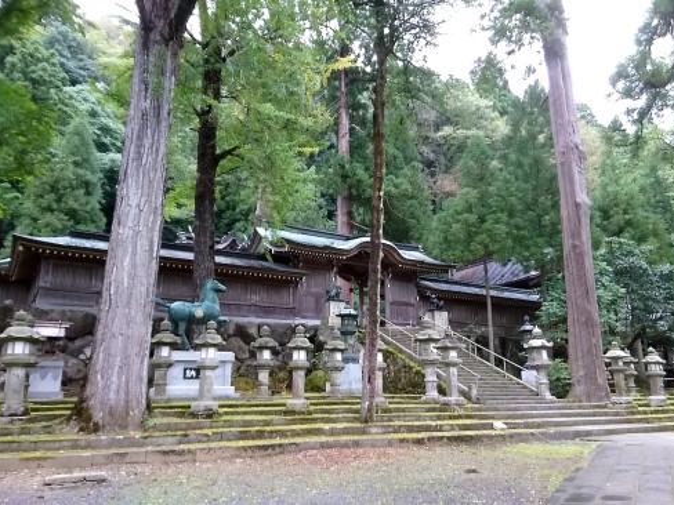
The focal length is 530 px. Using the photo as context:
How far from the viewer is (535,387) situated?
1420cm

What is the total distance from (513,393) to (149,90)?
36.1 feet

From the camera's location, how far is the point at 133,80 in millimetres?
8082

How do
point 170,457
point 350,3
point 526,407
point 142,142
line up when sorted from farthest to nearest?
point 526,407 → point 350,3 → point 142,142 → point 170,457

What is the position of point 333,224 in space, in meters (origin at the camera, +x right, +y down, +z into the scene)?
(-0.17, -1.50, 27.97)

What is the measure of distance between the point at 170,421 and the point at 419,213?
17887 mm

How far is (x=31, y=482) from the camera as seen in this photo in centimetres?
527

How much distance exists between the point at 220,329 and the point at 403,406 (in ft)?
13.5

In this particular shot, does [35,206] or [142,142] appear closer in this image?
[142,142]

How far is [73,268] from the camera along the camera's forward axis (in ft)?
49.0

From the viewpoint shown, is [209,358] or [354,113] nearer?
[209,358]

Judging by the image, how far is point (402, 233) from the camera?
25.0 metres

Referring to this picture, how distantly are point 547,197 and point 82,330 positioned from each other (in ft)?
51.2

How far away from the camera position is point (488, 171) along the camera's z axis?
62.7 feet

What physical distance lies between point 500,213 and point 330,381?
1015 cm

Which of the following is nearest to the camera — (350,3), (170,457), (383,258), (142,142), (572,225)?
(170,457)

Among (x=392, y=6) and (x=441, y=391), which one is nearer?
(x=392, y=6)

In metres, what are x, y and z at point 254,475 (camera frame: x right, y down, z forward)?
(-0.88, 2.39, 5.69)

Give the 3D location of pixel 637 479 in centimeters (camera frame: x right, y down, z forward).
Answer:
(302, 228, 517)

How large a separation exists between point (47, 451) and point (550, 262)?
56.0 feet

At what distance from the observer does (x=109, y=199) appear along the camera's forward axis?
91.8ft

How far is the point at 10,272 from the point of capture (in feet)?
53.4

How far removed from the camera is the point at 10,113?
2.32m
